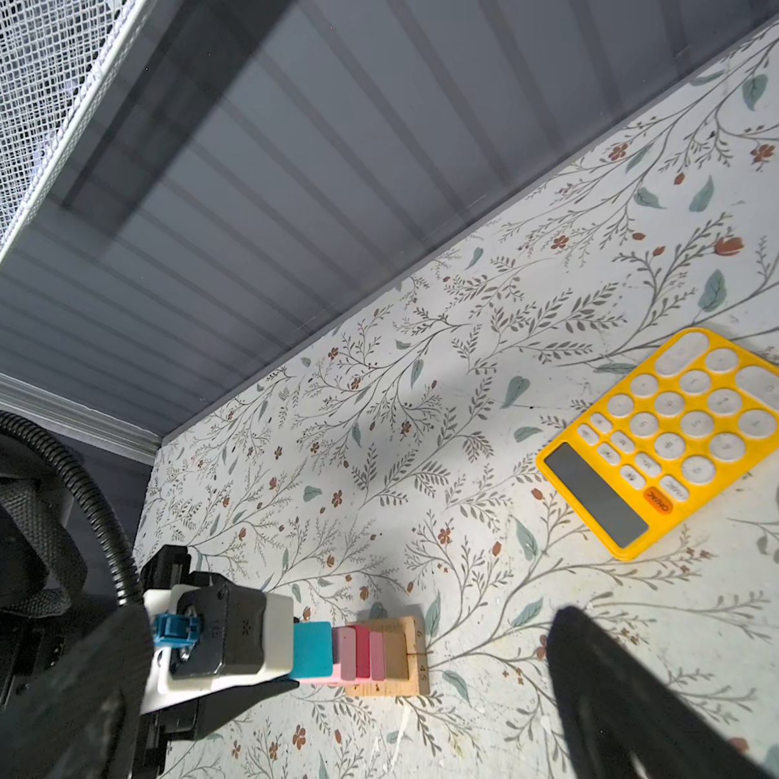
Would a 10 cm advance of the TCP along its approach vector fall short of the yellow calculator at (694,417)? (yes/no)
Yes.
Determine if the yellow calculator at (694,417) is positioned left of the end effector. (yes/no)
No.
